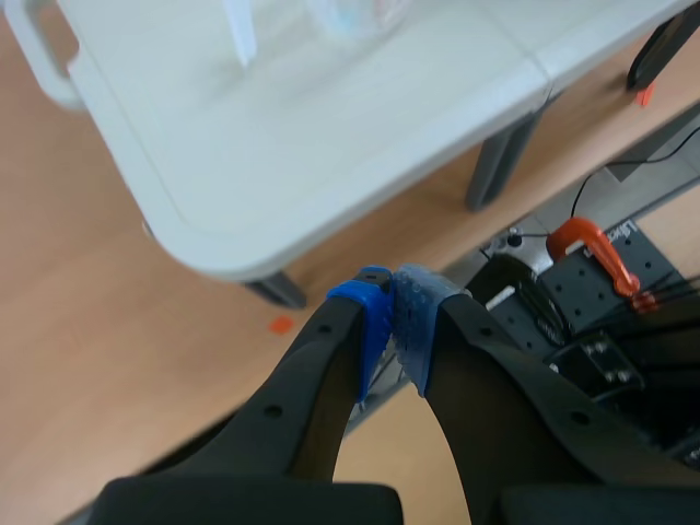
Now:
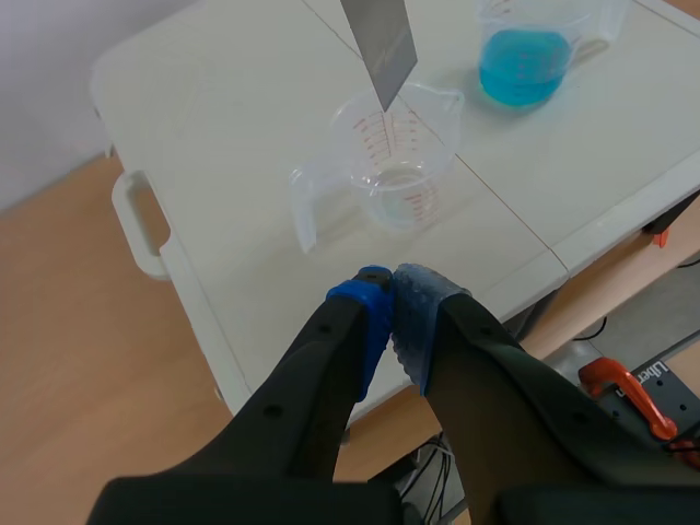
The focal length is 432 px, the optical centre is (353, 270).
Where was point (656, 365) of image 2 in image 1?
[626, 225]
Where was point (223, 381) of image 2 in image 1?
[149, 208]
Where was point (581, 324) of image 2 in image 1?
[553, 187]
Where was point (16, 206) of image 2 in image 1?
out of view
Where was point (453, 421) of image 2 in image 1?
on the gripper
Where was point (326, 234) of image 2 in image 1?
[270, 44]
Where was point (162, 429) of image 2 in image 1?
[105, 304]
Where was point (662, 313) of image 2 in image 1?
[626, 212]
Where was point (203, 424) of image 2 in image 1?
[150, 298]
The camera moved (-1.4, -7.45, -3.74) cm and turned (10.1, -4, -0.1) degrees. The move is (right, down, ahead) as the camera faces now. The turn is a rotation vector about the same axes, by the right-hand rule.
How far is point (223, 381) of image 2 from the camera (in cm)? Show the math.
Match in image 1: (149, 208)
Lens distortion: small
Without the rotation = (149, 208) rotated by (-10.1, 4, 0.1) degrees = (187, 285)
Shift in y = 285 - 381 = -96 px
Pixels from centre = 285 - 270 = 15 px
Depth = (focal length × move down - pixels from centre × move ahead) / shift = (432 × (-7.45) - 15 × (-3.74)) / (-96) = (-3218.4 - (-56.1)) / (-96) = -3162.3 / (-96) = 32.9 cm
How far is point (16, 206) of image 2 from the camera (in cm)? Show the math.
Match in image 1: out of view, so can't triangulate
Depth ≈ 75.2 cm
